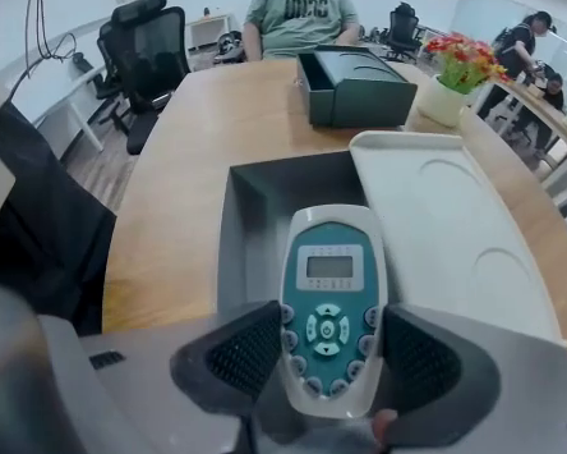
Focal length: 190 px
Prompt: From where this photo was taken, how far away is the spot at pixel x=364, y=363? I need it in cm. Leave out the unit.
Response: 7.7

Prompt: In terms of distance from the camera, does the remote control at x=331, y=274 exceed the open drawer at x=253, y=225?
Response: no

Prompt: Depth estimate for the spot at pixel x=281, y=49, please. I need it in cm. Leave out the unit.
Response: 67.8

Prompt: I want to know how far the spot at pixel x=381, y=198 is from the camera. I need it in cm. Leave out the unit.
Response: 13.5

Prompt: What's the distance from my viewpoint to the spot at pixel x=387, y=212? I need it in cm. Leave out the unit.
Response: 12.9

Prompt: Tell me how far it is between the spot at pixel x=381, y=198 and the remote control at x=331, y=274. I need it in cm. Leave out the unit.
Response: 8.2

